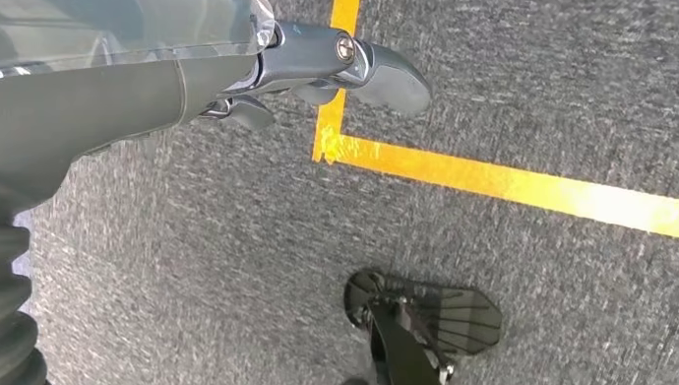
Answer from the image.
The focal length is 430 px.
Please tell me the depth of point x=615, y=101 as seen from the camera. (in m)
0.365 m

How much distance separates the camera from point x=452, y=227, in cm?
42.0 cm

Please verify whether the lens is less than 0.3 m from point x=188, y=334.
No

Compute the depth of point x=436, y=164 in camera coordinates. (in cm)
42.5 cm

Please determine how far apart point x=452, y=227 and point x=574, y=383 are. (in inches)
6.8 in

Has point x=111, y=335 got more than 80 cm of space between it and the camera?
No

